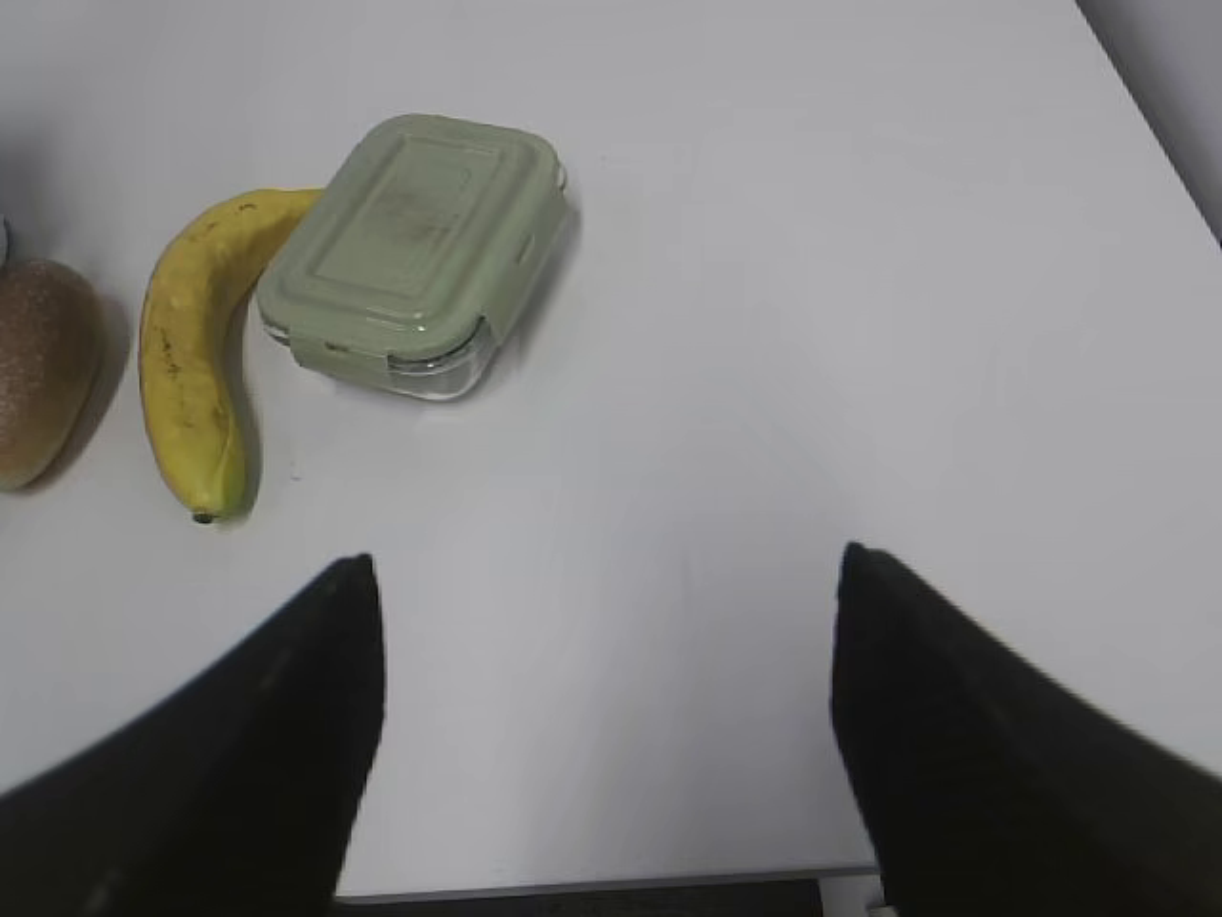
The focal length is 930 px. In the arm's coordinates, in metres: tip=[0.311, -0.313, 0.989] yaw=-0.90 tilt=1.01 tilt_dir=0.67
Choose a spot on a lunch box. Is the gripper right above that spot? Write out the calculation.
Lunch box: pixel (413, 249)
Spot straight below the gripper: (587, 878)
Gap right in the picture ~ -0.074 m
Gap up in the picture ~ 0.236 m
Picture right, in the arm's axes = (cos(yaw), sin(yaw)) = (cos(-0.90), sin(-0.90)) = (0.622, -0.783)
Picture up, in the arm's axes = (-sin(yaw), cos(yaw)) = (0.783, 0.622)
Move = gap right * picture right + gap up * picture up = -0.074 * (0.622, -0.783) + 0.236 * (0.783, 0.622) = (0.139, 0.205) m
Target = tip + move = (0.311, -0.313) + (0.139, 0.205) = (0.450, -0.108) m
Length of the move = sqrt(0.139**2 + 0.205**2) = 0.248 m
Lined up (within 0.02 m)? 0.248 >= 0.02, so no
